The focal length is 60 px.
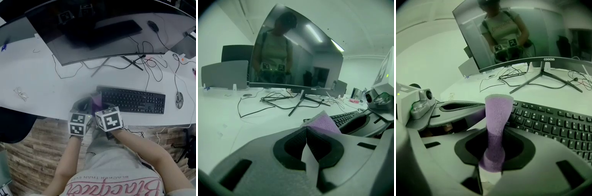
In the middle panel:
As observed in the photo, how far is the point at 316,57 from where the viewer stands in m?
0.252

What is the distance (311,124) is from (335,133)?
0.042 meters

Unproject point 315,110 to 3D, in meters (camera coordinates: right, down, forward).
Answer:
(0.109, 0.070, 0.307)

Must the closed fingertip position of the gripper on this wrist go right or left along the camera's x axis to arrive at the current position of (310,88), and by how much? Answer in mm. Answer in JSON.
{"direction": "right", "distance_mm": 58}

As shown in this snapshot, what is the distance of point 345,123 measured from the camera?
87 millimetres

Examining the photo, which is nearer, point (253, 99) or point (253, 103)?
point (253, 103)

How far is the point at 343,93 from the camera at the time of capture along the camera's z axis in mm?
691

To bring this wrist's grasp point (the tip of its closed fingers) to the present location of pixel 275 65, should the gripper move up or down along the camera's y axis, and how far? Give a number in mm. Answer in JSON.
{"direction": "up", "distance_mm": 168}

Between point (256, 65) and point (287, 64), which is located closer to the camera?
point (256, 65)

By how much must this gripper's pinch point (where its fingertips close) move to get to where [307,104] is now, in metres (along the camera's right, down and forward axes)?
(0.051, -0.010, 0.255)

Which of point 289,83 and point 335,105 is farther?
point 335,105

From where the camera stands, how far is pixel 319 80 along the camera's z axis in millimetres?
327

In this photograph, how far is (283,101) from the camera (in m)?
0.365

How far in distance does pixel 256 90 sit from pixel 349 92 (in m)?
3.665

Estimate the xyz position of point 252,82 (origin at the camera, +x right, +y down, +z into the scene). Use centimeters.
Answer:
(-15.0, -5.3, 17.4)

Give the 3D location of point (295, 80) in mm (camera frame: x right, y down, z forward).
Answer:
(-2, -76, 254)

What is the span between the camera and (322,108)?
341mm

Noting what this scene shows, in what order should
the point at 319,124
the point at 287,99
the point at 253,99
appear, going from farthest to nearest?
the point at 287,99 > the point at 253,99 > the point at 319,124

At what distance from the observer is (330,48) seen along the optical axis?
260mm

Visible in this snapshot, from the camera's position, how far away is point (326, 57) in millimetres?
280

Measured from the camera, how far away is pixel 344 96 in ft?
3.025

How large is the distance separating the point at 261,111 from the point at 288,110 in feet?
0.401

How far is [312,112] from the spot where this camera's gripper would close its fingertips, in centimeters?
18.5

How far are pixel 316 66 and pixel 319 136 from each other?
311 millimetres

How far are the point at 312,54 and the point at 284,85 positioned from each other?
0.675ft

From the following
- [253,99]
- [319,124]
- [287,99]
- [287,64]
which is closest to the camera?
[319,124]

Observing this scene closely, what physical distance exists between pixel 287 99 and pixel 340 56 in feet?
1.874
